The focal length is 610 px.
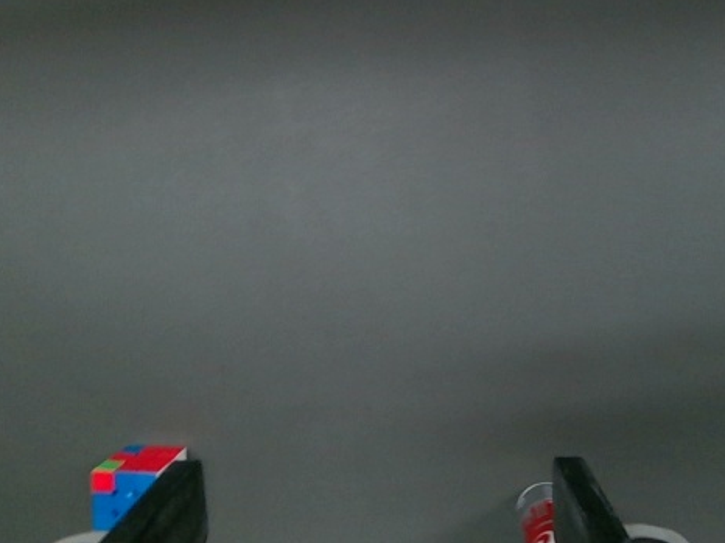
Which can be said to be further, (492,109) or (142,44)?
(142,44)

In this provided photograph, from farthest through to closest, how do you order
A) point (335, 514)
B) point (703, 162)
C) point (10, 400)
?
point (10, 400)
point (335, 514)
point (703, 162)

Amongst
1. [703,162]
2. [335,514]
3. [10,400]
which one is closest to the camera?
[703,162]

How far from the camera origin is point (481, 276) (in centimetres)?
50.4

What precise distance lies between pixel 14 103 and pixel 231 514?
411 mm

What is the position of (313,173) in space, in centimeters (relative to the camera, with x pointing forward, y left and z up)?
(52.0, 4.1, 8.4)

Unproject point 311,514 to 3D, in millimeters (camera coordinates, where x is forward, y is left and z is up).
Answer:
(541, 44, -215)

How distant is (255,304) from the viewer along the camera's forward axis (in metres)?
0.535

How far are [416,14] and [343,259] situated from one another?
21.3 centimetres

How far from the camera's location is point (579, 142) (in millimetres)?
486

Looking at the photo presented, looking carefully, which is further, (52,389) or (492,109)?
(52,389)

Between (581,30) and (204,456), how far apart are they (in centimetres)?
48.9

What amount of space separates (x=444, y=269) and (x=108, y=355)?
1.014ft

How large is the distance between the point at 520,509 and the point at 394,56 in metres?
0.396

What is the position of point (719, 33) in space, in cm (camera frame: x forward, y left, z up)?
(46.6, -29.2, 19.5)

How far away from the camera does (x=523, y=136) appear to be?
1.614 feet

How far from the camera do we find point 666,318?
0.488m

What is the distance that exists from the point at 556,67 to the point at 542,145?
65 millimetres

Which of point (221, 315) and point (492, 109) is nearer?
point (492, 109)

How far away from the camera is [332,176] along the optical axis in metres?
0.518

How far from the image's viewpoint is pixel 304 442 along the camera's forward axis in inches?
21.13

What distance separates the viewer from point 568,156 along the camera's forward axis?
0.488 meters

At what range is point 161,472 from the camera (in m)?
0.502
